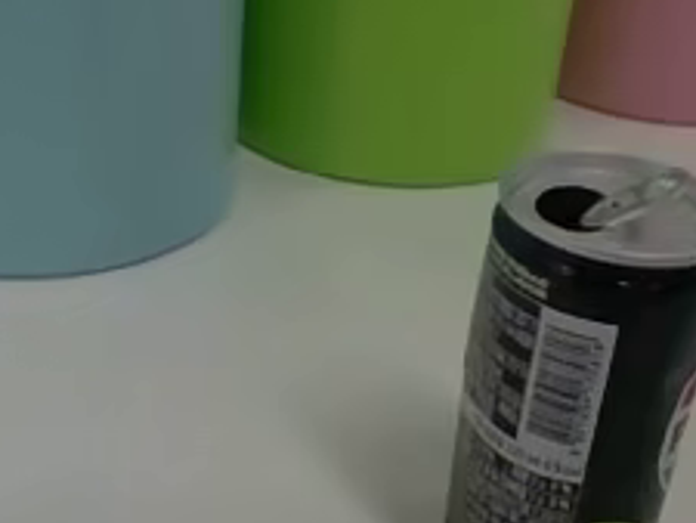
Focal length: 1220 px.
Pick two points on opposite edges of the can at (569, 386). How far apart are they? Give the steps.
Physical span ≈ 5.2 cm
Opposite edges: (464, 360), (689, 416)
Apparent span = √((689 − 464)² + (416 − 360)²) = 232 px
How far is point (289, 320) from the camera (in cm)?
41.0
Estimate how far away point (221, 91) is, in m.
0.431
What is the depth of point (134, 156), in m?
0.404
